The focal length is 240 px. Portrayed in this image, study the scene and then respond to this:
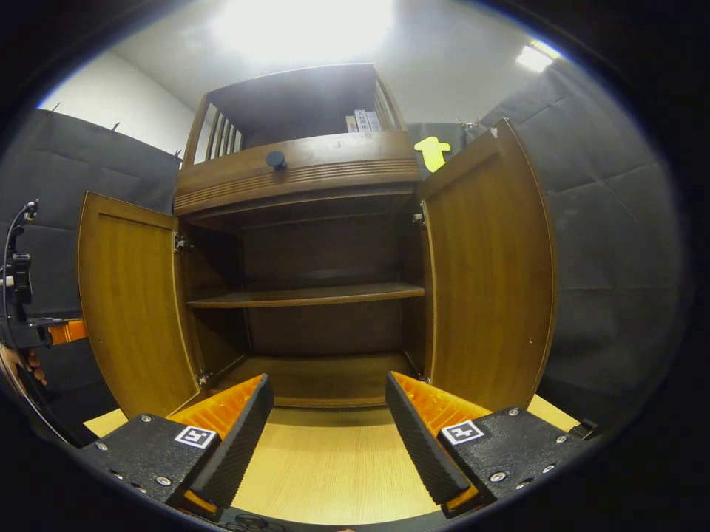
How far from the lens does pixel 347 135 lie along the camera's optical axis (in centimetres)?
45.9

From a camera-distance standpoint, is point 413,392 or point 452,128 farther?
point 452,128

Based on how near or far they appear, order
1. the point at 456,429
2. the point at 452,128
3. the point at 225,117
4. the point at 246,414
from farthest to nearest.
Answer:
the point at 452,128 → the point at 225,117 → the point at 246,414 → the point at 456,429

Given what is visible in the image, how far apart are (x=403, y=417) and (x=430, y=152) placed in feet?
4.522

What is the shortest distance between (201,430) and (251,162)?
56.2 cm

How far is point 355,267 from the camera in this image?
2.642 feet

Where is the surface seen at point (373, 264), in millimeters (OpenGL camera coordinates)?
(66, 7, -813)

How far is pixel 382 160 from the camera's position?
0.444 m

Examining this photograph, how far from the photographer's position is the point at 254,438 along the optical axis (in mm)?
87

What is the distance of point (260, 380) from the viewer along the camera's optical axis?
0.134 m

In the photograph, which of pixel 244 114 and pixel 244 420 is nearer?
pixel 244 420

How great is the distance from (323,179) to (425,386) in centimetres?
44.0

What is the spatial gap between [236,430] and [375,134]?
0.581 m

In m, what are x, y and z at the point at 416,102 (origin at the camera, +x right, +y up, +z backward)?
(0.438, 1.185, -1.140)

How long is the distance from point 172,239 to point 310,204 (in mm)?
356

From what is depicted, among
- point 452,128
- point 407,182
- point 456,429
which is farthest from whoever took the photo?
point 452,128

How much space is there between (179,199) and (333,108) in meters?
0.643

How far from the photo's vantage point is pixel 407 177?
440 mm

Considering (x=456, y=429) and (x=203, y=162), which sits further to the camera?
(x=203, y=162)

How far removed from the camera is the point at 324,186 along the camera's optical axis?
1.460 feet

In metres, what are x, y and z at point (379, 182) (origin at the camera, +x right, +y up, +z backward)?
(0.052, 0.187, -0.439)

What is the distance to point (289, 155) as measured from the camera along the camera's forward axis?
45.9cm

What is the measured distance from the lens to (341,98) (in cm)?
63.9
